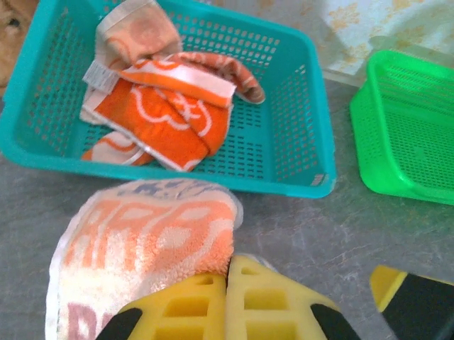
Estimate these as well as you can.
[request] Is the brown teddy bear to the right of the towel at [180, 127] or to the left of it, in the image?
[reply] left
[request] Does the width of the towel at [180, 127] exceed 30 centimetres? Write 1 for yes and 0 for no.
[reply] 0
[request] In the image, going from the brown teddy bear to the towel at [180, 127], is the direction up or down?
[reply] down
